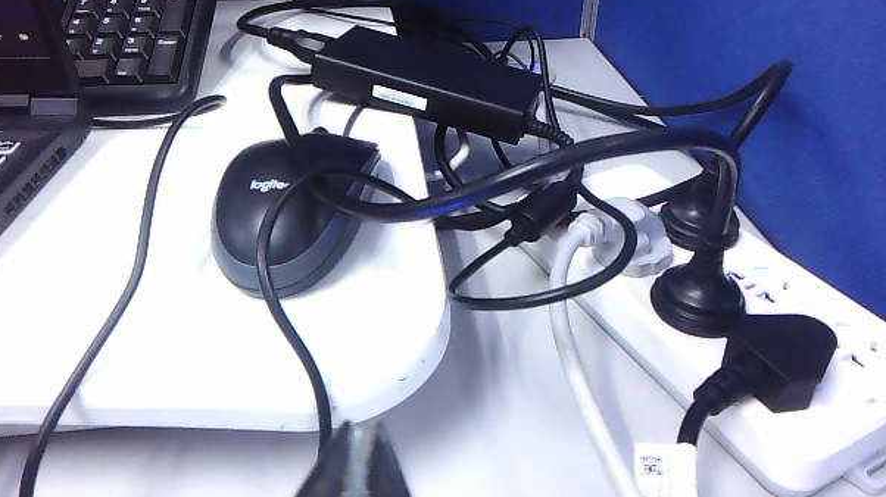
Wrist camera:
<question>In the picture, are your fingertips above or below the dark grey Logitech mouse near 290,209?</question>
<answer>Below</answer>
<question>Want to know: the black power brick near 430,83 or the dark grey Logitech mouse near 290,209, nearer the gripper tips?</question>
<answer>The dark grey Logitech mouse</answer>
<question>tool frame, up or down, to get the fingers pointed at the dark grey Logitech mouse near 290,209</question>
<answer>Down</answer>
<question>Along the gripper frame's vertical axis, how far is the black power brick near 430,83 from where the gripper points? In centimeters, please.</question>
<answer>Down: 7.9 cm</answer>
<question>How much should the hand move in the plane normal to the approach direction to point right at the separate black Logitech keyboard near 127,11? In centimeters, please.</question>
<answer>Left: 19.0 cm and down: 5.8 cm</answer>
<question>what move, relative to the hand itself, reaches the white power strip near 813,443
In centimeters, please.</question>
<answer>Right: 14.9 cm, down: 13.1 cm and forward: 9.7 cm</answer>
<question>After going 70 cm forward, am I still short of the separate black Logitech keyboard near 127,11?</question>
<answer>No</answer>
